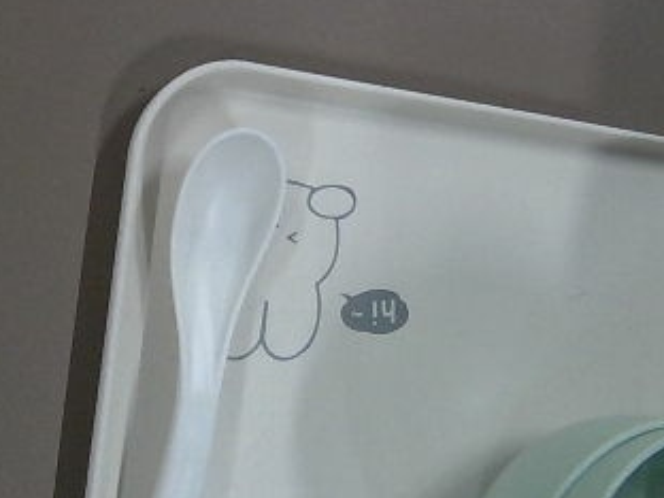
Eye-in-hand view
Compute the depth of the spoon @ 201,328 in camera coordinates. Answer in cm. 31.5 centimetres
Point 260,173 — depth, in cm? 31.3 centimetres
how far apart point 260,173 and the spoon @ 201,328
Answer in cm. 5.3 centimetres
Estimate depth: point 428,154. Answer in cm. 36.9 centimetres
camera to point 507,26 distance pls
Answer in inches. 15.0 inches
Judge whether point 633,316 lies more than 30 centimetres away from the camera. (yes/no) Yes
